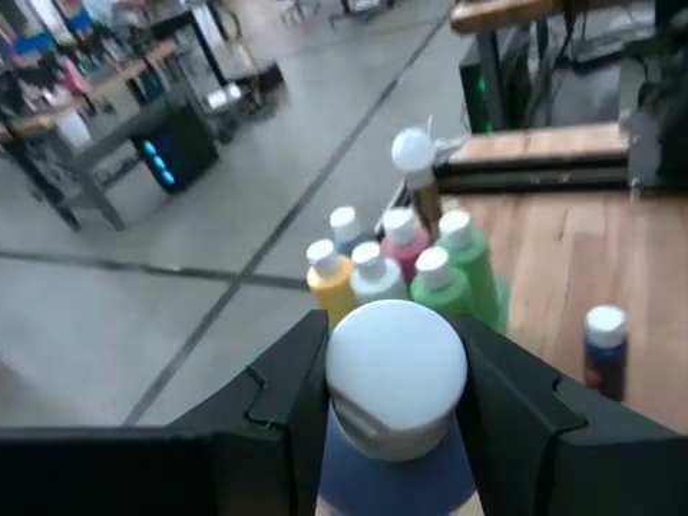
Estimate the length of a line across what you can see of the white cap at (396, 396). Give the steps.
Real size ≈ 3.3 cm
Opposite edges: (396, 300), (396, 462)
Apparent size = 462 - 300 = 162 px
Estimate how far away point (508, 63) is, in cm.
170.4
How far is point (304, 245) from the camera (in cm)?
238.0
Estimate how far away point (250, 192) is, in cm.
308.1
